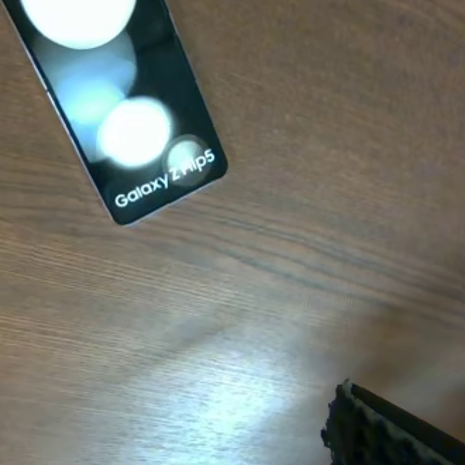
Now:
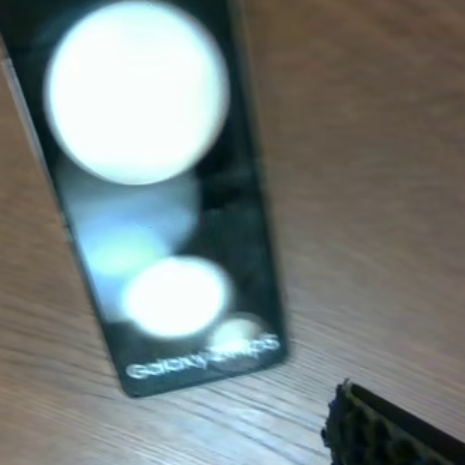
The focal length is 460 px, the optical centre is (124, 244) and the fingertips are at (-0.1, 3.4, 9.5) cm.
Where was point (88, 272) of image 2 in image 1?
[69, 124]
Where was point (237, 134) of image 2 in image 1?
out of view
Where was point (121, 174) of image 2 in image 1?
[78, 41]
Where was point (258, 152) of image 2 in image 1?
[166, 10]
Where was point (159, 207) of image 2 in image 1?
[110, 62]
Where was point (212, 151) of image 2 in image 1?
[133, 14]
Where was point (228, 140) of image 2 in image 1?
[142, 4]
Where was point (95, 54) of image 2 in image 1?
out of view
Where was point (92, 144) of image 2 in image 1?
[54, 21]
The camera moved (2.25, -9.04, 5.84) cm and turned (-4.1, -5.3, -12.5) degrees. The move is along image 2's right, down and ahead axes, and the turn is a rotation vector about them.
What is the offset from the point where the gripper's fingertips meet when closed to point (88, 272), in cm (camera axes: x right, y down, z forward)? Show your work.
In image 1: (69, 124)
Lens distortion: small
With the camera's turn undone = (69, 124) rotated by (4.1, 5.3, 12.5) degrees = (142, 84)
Disparity in y = 84 - 272 = -188 px
Pixels from centre = 84 - 244 = -160 px
Depth = (focal length × move down - pixels from centre × move ahead) / disparity = (460 × (-9.04) - (-160) × 5.84) / (-188) = (-4158.4 - (-934.4)) / (-188) = -3224 / (-188) = 17.1 cm
Right of the camera = (x - centre x) × depth / focal length = (88 - 124) × 17.1 / 460 = -1.3 cm
Down from the camera = (y - centre y) × depth / focal length = (272 - 244) × 17.1 / 460 = 1.0 cm
Offset = (right, down, depth) - fingertips = (-1.3, 1.0, 17.1) - (-0.1, 3.4, 9.5) = (-1.2, -2.4, 7.6) cm
Between the fingers? no
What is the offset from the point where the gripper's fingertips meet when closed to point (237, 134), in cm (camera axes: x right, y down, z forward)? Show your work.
In image 1: out of view, so can't triangulate
Estimated depth ≈ 15.1 cm
Right of the camera = (x - centre x) × depth / focal length = (237 - 124) × 15.1 / 460 = 3.7 cm
Down from the camera = (y - centre y) × depth / focal length = (134 - 244) × 15.1 / 460 = -3.6 cm
Offset = (right, down, depth) - fingertips = (3.7, -3.6, 15.1) - (-0.1, 3.4, 9.5) = (3.8, -7.0, 5.6) cm
Between the fingers? no
